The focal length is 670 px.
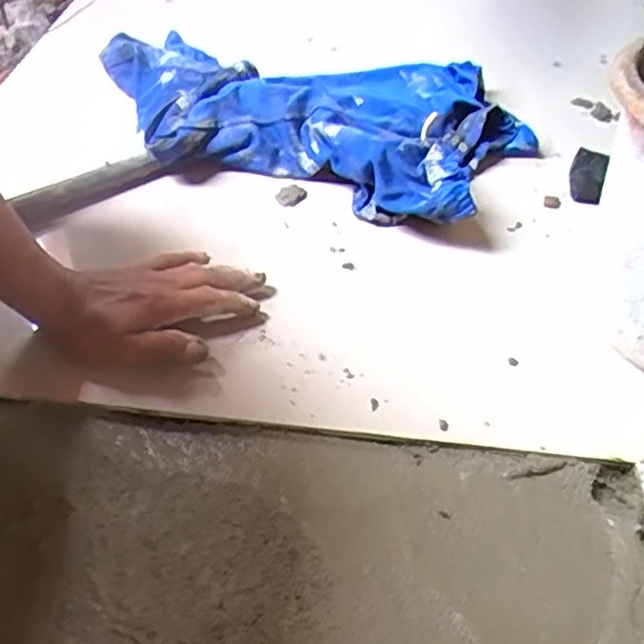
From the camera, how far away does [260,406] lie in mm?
469

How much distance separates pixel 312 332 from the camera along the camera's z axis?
1.712ft

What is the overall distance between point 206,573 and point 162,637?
0.04 metres

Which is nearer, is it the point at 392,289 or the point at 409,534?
the point at 409,534

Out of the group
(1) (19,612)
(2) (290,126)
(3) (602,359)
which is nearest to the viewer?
(1) (19,612)

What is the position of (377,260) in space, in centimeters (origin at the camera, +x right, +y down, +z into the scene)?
(4.9, -5.4, 59.1)

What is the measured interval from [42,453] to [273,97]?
403 mm

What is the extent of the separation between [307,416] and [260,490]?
6.3cm

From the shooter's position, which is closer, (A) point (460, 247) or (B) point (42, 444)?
(B) point (42, 444)

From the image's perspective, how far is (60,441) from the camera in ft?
1.44

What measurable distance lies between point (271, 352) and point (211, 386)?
57 millimetres

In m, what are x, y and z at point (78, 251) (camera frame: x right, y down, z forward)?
(-0.225, -0.065, 0.617)

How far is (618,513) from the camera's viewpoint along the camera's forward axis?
44.5cm

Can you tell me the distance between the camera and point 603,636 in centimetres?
37.9

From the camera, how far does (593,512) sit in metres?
0.44

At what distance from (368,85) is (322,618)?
1.821 feet

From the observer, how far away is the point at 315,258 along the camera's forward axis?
23.35 inches

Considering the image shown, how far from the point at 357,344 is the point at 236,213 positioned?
0.622 ft

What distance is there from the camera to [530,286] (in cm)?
57.6

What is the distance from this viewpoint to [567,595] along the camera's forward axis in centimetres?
39.4

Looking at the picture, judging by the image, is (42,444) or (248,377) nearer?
(42,444)

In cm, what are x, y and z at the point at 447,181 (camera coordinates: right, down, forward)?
(10.9, -12.2, 58.0)

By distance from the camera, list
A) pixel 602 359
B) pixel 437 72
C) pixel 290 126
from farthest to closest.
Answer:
pixel 437 72
pixel 290 126
pixel 602 359
